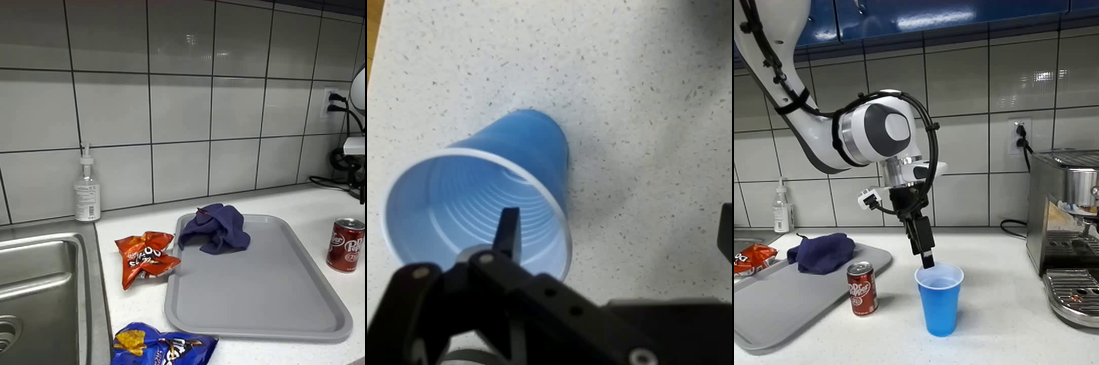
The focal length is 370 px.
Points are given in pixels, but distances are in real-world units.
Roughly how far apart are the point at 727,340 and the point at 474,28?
0.761 feet

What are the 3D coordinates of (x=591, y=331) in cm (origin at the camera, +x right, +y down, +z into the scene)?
(0.9, 3.1, 7.6)

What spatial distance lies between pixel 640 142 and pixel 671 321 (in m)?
0.187

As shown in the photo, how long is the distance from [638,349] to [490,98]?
22.3cm

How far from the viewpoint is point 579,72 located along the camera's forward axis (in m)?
0.247

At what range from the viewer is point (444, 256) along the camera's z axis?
21.0cm

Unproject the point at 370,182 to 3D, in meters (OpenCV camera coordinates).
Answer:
(-0.153, 0.000, 0.316)

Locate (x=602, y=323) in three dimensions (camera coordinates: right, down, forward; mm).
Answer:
(11, 30, 78)

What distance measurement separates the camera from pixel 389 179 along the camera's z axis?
1.021 ft

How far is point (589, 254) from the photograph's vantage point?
31.1 centimetres

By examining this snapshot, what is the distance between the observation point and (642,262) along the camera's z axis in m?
0.305

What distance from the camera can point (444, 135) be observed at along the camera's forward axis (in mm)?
285

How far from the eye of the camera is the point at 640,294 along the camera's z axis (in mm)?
319

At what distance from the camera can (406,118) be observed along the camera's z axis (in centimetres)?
28.3

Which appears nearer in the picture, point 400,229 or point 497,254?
point 497,254

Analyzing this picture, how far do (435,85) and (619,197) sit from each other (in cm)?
16.0

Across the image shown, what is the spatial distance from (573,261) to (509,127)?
15.3 centimetres

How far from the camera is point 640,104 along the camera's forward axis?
250mm

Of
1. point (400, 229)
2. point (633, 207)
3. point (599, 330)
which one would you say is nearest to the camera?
point (599, 330)

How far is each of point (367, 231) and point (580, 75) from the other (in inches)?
9.45

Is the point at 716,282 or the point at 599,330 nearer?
the point at 599,330

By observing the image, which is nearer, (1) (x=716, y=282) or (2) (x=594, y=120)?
(2) (x=594, y=120)

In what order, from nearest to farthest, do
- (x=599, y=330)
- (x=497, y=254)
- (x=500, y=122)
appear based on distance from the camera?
(x=599, y=330)
(x=497, y=254)
(x=500, y=122)
